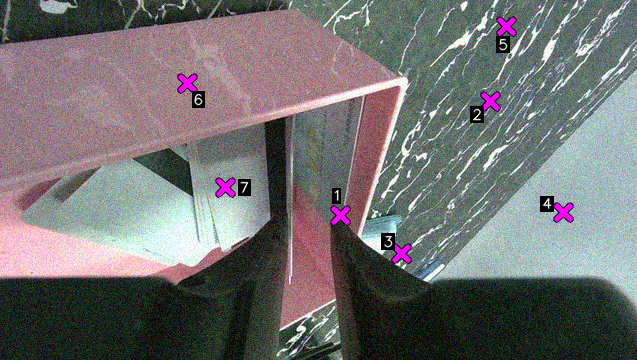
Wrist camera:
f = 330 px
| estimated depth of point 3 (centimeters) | 46 |
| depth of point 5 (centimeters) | 24 |
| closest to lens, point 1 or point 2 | point 1 |
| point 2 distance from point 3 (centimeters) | 24 |
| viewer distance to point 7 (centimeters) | 17 |
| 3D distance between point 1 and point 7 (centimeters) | 6 |
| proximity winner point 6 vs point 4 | point 6 |
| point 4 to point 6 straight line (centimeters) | 67 |
